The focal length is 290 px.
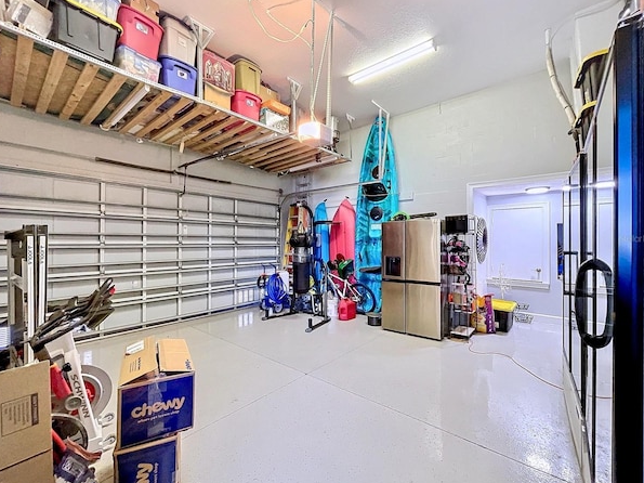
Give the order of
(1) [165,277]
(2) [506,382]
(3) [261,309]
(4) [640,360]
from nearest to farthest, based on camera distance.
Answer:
(4) [640,360] → (2) [506,382] → (1) [165,277] → (3) [261,309]

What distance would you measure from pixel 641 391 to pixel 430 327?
3459 mm

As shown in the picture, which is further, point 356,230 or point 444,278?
point 356,230

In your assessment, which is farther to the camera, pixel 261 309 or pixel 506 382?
pixel 261 309

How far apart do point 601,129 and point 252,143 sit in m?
4.06

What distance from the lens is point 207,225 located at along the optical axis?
5363mm

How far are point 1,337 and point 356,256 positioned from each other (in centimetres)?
488

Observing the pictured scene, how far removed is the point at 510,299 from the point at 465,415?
397cm

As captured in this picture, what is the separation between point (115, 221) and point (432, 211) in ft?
16.9

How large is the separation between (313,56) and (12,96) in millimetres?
3420

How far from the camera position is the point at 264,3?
2897 millimetres

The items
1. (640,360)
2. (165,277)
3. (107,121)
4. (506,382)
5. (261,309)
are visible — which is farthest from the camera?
(261,309)

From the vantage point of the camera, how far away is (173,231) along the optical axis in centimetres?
492

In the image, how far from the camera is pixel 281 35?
333 centimetres

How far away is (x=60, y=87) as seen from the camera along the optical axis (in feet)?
9.65

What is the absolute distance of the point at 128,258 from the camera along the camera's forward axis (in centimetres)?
440

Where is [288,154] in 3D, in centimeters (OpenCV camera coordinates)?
(-62, -158, 518)

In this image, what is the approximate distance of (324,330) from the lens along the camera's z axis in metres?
4.43

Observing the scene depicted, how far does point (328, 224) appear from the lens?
608cm

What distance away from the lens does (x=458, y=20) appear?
3128 millimetres

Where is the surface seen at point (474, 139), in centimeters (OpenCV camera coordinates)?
(242, -163, 463)

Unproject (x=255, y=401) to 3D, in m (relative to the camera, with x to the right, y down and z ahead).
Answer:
(-0.56, 1.34, 2.41)

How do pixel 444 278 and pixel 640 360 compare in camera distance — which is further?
pixel 444 278
